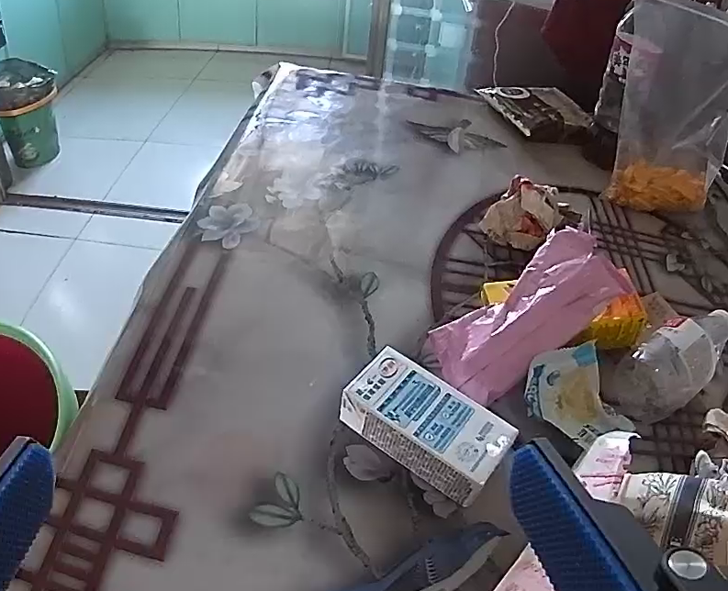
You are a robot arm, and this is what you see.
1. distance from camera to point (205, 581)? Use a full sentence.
The photo places point (205, 581) at a depth of 0.298 m.
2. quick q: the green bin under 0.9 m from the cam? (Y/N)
N
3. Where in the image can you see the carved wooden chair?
I can't see the carved wooden chair here.
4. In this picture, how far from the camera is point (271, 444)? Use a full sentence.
From where the picture was taken, point (271, 444) is about 0.372 m away.
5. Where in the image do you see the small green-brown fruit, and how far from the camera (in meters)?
I can't tell, because I don't see any small green-brown fruit.
